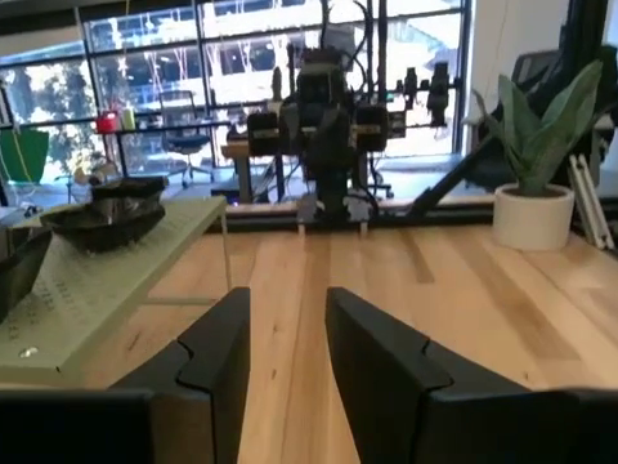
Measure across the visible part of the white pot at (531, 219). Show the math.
Real span ≈ 7.4 cm
Edge pixels: (533, 199), (533, 250)
Span in pixels = 250 - 199 = 51 px
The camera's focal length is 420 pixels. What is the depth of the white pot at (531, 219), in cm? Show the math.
Distance = focal length · real span / span in pixels = 420 · 7.4 / 51 = 60.9 cm
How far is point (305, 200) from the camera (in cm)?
82.2
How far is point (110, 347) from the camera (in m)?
0.457
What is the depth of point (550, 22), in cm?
334.9
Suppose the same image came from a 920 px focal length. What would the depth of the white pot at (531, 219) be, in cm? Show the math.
Distance = focal length · real span / span in pixels = 920 · 7.4 / 51 = 133.5 cm
